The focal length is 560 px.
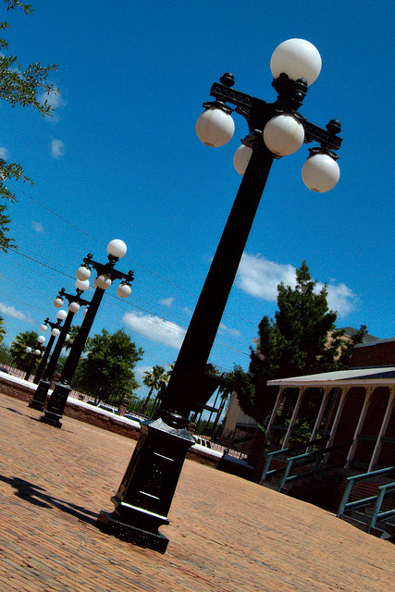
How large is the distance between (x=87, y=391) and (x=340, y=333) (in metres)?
14.9

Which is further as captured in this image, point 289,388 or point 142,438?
point 289,388

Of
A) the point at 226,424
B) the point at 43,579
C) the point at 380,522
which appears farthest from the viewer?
the point at 226,424

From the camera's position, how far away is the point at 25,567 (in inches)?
113

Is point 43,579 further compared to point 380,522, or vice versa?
point 380,522

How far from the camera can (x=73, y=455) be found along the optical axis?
858cm

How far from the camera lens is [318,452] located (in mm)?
16156

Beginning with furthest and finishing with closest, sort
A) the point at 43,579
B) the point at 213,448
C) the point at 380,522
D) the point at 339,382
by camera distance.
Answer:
the point at 213,448, the point at 339,382, the point at 380,522, the point at 43,579

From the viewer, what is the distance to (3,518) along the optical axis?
11.9ft

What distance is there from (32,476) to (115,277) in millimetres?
6695

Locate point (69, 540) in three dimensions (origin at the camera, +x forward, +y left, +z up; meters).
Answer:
(3.59, 0.83, -1.58)

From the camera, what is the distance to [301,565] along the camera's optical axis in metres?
5.79

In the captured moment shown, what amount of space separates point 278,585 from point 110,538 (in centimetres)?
158

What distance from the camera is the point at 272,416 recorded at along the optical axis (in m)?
21.4

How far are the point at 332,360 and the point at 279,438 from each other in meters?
5.45

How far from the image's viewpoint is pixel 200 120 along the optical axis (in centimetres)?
500

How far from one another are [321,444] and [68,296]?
10659 millimetres

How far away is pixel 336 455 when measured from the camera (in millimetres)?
19359

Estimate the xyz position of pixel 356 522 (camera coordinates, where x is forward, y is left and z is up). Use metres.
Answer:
(11.75, -3.36, -4.78)

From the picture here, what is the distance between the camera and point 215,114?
4914 millimetres

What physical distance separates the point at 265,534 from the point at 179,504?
1.20m

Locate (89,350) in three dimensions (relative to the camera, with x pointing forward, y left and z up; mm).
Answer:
(49594, 9654, -4827)
